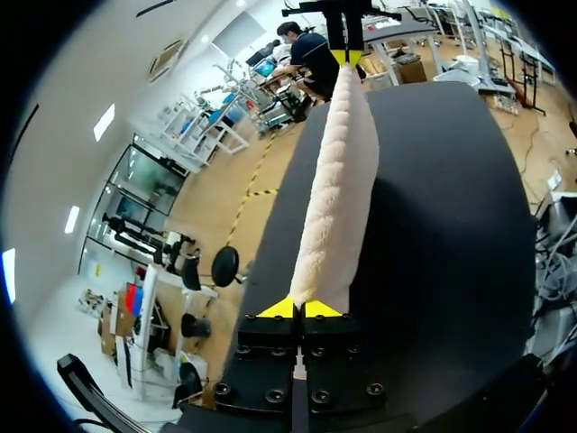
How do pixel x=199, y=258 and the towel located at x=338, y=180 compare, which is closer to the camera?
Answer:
the towel located at x=338, y=180
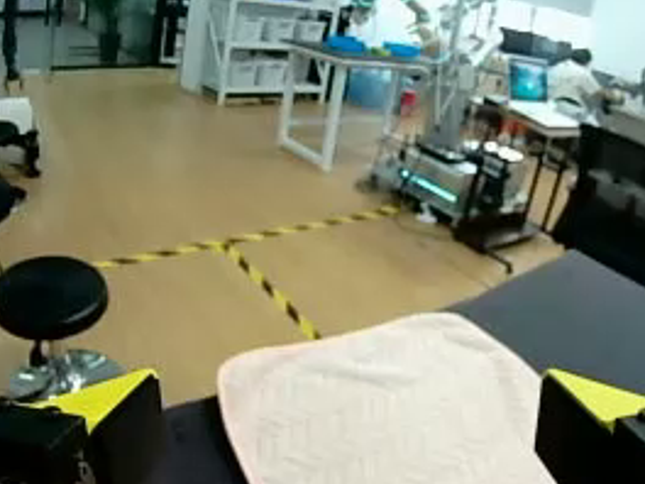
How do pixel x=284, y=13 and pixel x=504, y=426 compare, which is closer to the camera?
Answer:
pixel x=504, y=426
